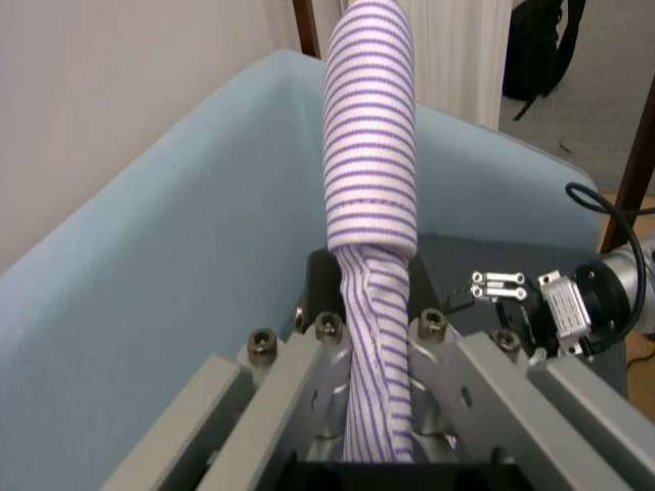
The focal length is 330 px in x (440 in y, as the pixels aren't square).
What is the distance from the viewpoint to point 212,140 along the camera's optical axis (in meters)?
0.563

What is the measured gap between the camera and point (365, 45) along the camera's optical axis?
0.379ft

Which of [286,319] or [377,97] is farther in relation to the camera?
[286,319]

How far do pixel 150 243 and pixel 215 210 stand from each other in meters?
0.117

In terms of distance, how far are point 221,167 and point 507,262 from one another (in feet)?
1.787

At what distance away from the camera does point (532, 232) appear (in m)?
0.626

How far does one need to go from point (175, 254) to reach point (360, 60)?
1.532 feet

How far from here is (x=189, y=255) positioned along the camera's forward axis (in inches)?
20.92

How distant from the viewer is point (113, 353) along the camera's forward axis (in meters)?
0.447

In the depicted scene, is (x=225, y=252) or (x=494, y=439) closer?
(x=494, y=439)

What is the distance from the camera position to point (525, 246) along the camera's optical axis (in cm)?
63.7

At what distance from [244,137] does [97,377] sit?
36.1cm

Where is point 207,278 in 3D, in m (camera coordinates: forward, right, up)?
(0.563, -0.198, -0.040)

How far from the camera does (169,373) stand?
20.40 inches

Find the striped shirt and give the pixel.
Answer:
(369, 153)

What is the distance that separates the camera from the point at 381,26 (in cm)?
11.6

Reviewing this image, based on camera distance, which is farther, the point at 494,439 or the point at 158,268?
the point at 158,268

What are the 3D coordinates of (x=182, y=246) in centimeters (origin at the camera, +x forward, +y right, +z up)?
(52.0, -22.2, 0.1)
